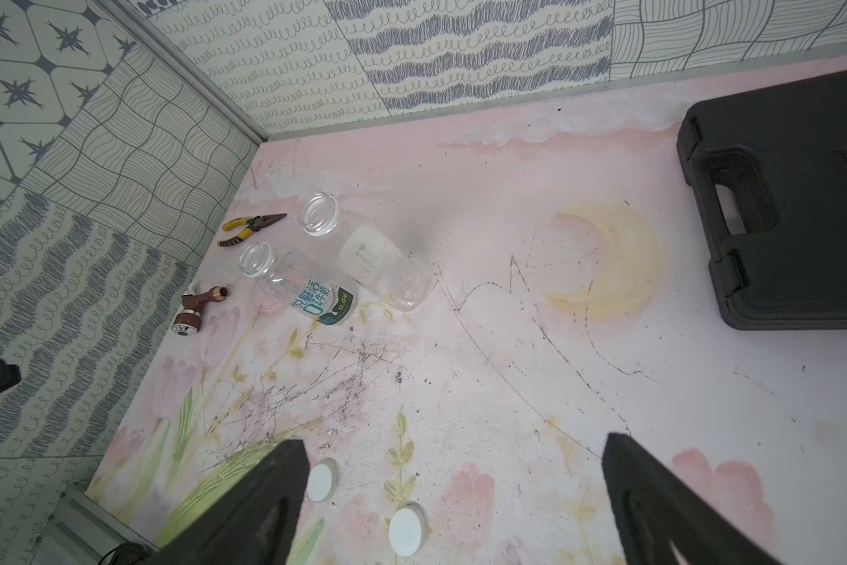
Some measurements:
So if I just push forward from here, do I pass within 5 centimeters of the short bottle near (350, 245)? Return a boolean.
false
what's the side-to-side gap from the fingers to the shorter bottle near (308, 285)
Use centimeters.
left: 18.2 centimeters
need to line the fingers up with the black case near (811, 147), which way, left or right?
right
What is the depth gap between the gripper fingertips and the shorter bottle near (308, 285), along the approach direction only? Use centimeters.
around 29.4 centimeters
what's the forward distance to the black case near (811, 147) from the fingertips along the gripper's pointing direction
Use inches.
around 10.2 inches
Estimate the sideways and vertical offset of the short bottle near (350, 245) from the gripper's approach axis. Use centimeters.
left: 10.6 centimeters, then down: 4.2 centimeters
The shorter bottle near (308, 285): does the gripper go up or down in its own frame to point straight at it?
down
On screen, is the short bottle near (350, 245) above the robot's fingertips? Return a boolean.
true
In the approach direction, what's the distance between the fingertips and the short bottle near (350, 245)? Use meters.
around 0.245 meters
